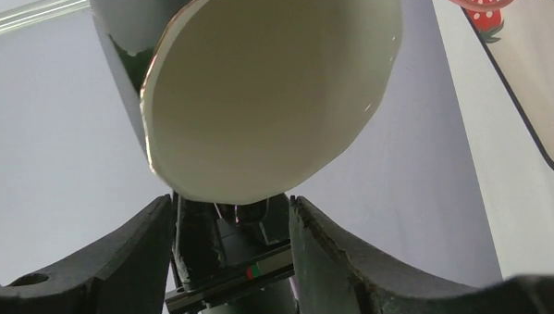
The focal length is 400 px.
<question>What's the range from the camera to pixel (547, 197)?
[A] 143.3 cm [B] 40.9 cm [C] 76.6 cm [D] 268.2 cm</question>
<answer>[B]</answer>
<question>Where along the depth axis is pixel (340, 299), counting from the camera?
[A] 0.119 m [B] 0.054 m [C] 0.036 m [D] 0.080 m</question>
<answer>[D]</answer>
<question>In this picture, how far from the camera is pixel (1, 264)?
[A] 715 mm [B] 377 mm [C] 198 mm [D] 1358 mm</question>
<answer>[A]</answer>
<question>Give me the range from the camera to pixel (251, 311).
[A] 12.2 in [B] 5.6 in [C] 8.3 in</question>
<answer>[C]</answer>
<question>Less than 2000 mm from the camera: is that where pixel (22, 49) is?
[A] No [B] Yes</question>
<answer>[B]</answer>
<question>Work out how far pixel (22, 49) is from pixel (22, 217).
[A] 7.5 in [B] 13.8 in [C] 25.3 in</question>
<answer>[B]</answer>
